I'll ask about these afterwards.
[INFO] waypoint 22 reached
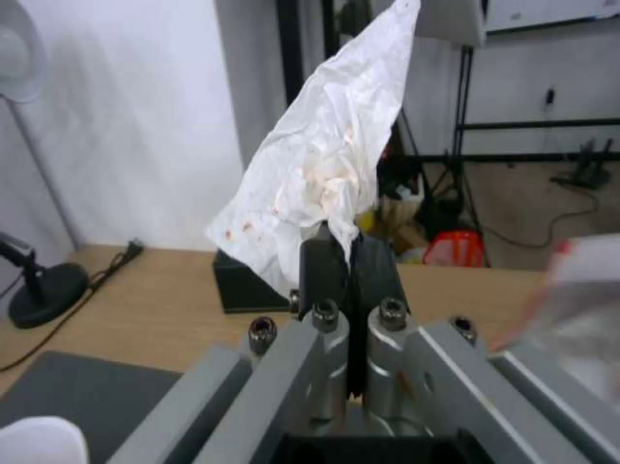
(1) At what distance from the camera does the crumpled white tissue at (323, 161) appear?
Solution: It's roughly 0.13 meters from the lens.
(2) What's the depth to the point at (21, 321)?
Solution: I'd say 0.66 meters.
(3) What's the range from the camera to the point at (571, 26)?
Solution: Roughly 2.25 meters.
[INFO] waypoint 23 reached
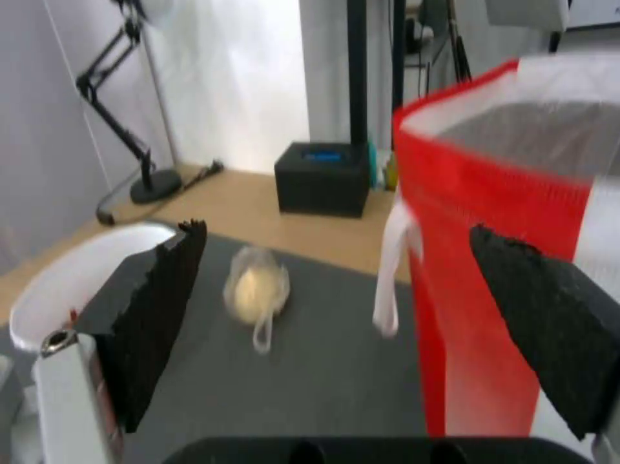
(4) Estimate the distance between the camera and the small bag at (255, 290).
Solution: 0.50 meters, roughly.
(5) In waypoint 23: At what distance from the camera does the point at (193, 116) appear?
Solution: The point at (193, 116) sits about 1.01 meters away.
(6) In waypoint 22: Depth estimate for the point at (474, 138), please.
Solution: That's 2.69 meters.
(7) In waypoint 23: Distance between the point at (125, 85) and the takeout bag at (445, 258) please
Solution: Roughly 1.15 meters in a straight line.
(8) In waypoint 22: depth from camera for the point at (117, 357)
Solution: About 0.58 meters.
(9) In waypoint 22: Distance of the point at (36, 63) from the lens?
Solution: I'd say 0.54 meters.
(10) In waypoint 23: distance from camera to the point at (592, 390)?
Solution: Its depth is about 0.07 meters.
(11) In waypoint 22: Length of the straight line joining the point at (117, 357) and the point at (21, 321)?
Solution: Approximately 0.26 meters.
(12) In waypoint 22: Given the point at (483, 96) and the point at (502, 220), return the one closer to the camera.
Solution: The point at (502, 220) is closer.
